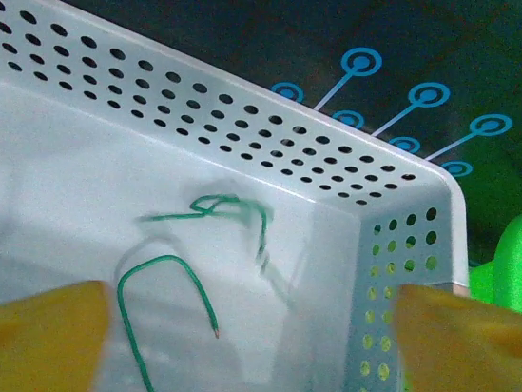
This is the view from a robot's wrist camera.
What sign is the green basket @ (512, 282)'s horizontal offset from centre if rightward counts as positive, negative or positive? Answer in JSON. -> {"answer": "positive"}
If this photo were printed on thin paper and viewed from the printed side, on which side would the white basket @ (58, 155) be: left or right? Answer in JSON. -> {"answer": "left"}
